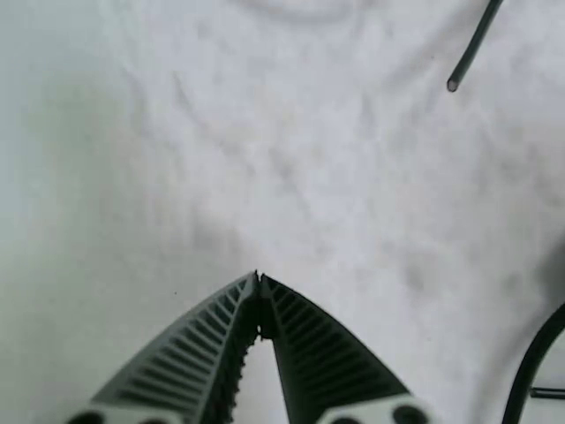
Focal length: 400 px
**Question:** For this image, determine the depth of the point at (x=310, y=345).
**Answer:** 9.5 centimetres

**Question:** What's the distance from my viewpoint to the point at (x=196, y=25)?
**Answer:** 16.5 centimetres

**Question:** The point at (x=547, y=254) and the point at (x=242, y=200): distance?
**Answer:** 11.2 centimetres

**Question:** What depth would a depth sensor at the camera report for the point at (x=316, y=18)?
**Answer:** 15.5 centimetres

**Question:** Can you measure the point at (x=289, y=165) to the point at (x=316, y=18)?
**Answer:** 5.8 centimetres

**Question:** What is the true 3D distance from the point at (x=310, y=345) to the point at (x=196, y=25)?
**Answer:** 13.6 centimetres

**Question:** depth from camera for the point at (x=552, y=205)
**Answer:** 13.8 centimetres

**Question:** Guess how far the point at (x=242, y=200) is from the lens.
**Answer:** 16.0 centimetres

